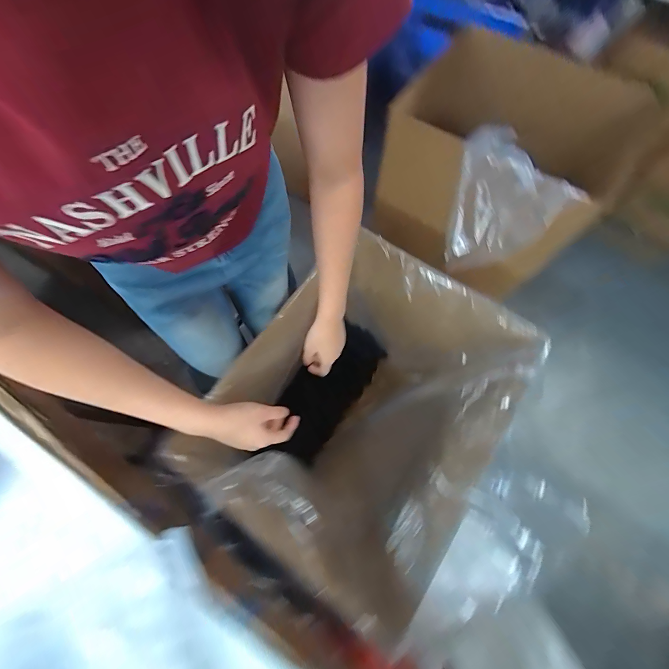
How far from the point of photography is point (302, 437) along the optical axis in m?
0.912

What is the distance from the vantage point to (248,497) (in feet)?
1.807

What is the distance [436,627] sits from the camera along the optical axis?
2.317ft

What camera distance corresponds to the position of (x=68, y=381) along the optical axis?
30.4cm

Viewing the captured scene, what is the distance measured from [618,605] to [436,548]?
3.384 feet

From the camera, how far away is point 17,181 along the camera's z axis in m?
0.170

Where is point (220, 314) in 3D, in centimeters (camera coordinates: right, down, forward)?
(-20.8, -3.7, 59.7)

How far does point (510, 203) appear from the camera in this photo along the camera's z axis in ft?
2.727

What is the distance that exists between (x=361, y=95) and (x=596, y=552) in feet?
4.713

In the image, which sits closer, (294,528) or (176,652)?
(176,652)

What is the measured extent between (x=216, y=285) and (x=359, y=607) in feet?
1.848

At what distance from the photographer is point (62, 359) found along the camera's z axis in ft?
1.001

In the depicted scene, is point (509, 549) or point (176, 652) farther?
point (509, 549)

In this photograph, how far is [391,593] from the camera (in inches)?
20.75

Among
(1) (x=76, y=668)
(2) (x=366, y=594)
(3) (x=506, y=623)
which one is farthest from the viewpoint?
(3) (x=506, y=623)

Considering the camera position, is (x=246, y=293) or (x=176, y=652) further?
(x=246, y=293)

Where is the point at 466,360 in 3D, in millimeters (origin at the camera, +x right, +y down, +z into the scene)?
(294, 59, 728)

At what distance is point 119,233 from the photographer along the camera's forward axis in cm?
22.8

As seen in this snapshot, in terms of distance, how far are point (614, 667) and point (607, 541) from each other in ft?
1.235

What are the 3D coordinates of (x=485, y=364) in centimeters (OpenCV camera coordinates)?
(30.7, 6.1, 66.4)

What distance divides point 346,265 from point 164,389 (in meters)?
0.276

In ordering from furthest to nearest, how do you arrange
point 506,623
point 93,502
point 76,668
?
point 506,623
point 93,502
point 76,668

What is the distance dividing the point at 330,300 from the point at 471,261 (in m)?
0.652
